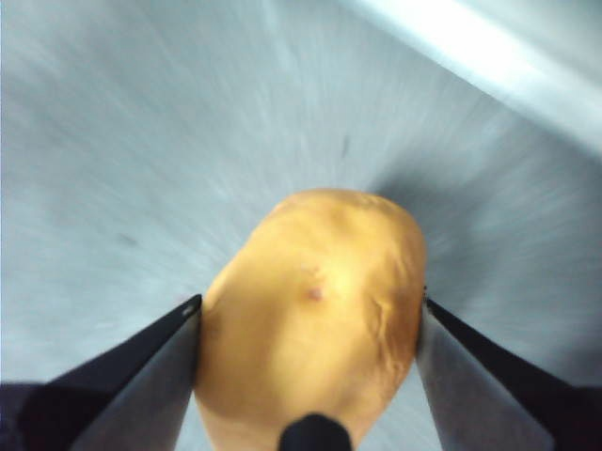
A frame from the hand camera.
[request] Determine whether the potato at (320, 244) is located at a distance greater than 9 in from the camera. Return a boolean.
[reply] False
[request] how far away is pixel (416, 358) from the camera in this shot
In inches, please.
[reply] ~4.8 in
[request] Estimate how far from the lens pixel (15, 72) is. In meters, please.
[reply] ~0.247 m
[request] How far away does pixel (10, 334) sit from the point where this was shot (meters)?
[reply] ~0.233 m
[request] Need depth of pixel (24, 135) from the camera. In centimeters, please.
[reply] ~24.2 cm
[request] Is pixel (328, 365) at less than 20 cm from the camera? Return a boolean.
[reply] True
